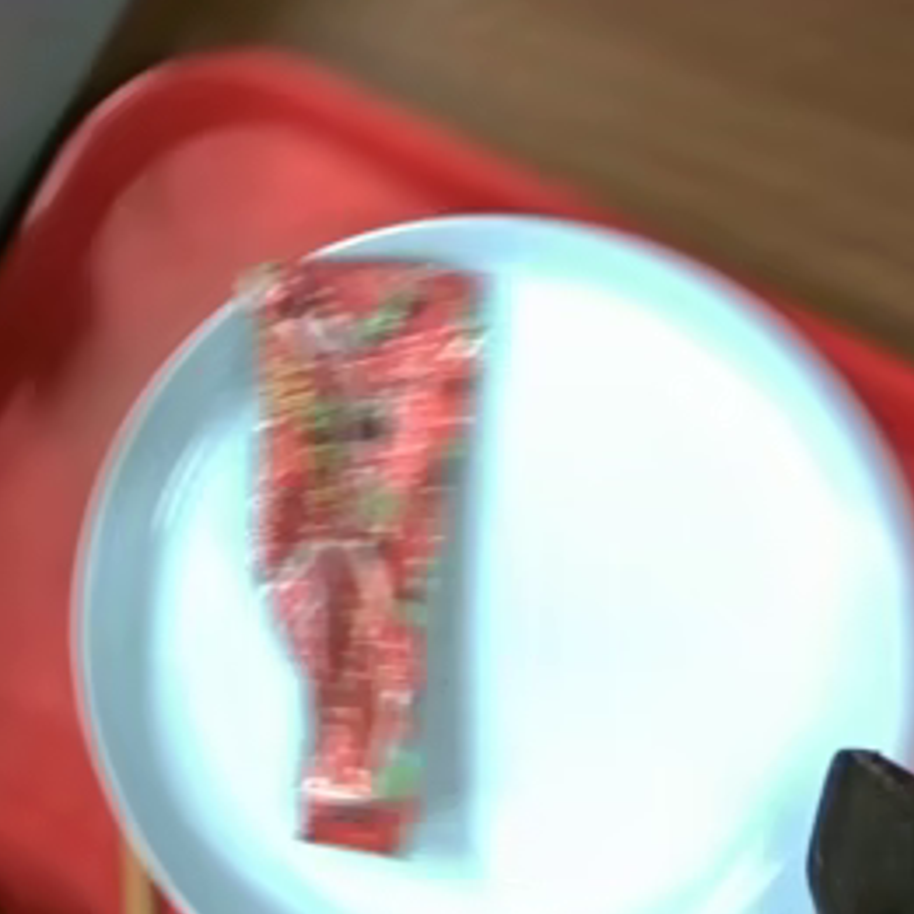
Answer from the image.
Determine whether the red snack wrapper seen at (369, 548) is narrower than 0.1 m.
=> yes
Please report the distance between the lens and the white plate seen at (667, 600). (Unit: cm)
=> 25.6 cm
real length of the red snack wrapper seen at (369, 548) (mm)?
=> 134 mm
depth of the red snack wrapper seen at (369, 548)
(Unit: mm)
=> 261 mm
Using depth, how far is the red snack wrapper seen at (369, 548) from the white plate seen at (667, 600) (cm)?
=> 6.8 cm
